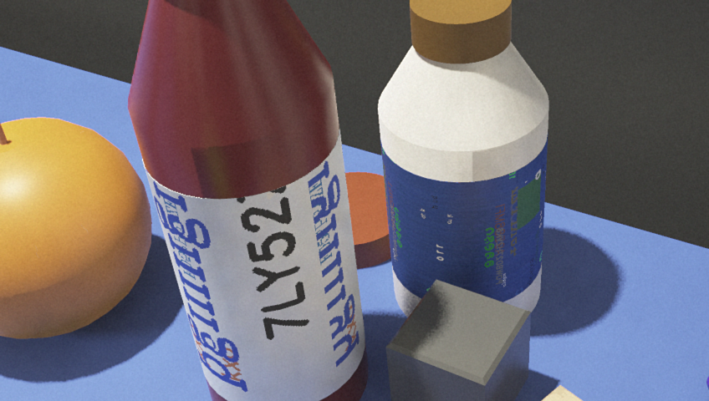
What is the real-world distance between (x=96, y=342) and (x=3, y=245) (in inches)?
2.38

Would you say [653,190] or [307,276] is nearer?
[307,276]

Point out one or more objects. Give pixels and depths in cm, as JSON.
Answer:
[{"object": "block", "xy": [460, 348], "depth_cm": 27.9}]

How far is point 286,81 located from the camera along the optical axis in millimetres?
230

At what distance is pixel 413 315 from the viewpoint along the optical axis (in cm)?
29.2

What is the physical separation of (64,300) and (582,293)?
0.595 feet

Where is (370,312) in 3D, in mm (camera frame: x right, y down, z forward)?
(6, 41, 341)

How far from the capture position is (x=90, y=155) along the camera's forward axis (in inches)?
12.56

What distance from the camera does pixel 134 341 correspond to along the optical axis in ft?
1.12

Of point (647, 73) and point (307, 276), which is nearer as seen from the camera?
point (307, 276)

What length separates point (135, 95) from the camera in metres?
0.24

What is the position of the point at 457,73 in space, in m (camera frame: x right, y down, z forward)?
(0.030, -0.037, 0.274)

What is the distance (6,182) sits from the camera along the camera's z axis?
11.89 inches

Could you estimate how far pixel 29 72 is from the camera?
506 mm

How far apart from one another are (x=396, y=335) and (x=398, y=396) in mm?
23

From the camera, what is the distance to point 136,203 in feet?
1.08

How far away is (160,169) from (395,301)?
131mm

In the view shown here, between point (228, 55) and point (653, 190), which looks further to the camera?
point (653, 190)
